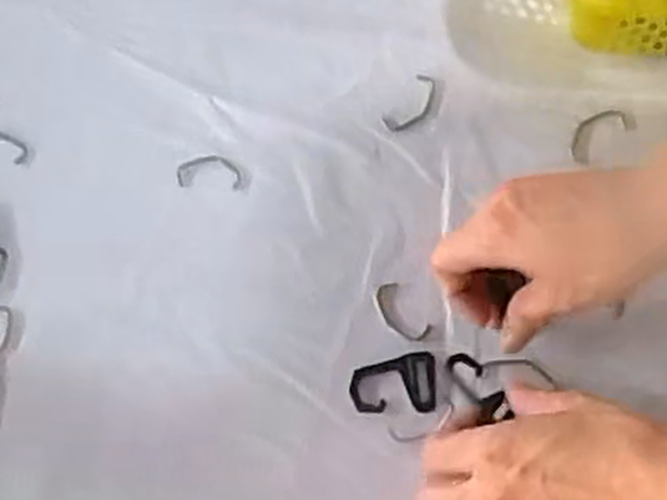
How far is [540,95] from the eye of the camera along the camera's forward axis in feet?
1.70

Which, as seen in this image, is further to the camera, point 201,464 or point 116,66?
point 116,66

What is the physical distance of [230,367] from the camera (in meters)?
0.49

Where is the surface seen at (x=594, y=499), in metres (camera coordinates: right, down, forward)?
(0.102, 0.098, 0.366)

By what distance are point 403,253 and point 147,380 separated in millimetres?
141

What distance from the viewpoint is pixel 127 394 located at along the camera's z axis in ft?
1.60

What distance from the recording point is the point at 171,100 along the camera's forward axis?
53.6 centimetres

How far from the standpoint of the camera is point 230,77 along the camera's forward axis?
0.53 metres

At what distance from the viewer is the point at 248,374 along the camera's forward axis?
1.598ft

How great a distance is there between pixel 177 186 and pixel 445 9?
0.17 meters

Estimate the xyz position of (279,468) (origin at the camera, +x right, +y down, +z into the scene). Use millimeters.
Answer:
(-25, 105, 467)

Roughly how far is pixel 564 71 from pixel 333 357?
0.20 m

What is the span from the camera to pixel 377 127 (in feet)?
1.71

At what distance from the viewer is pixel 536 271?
1.344 feet

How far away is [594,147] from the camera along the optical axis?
0.51 meters

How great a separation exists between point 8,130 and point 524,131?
27.3cm

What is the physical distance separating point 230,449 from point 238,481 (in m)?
0.02

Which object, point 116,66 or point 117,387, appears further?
point 116,66

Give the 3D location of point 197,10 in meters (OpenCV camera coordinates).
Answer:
(-0.073, -0.130, 0.551)

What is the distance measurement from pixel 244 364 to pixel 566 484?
0.18m
